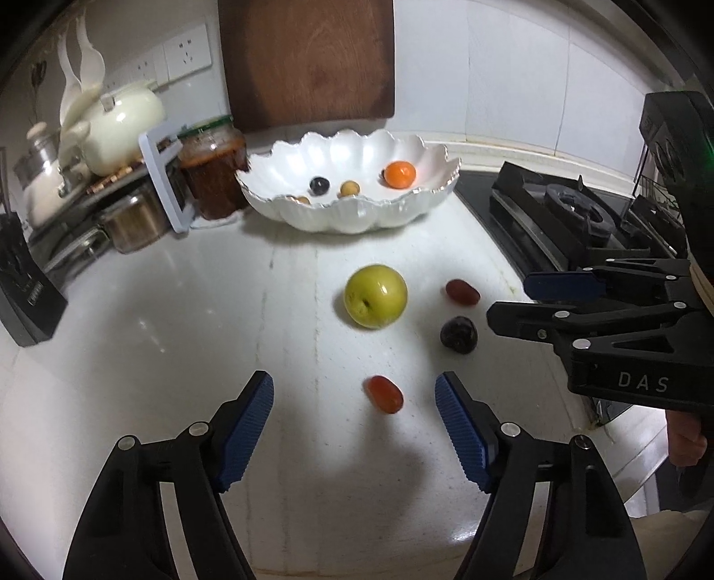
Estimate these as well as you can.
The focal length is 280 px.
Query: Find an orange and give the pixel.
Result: <400, 173>
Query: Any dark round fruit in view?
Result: Yes
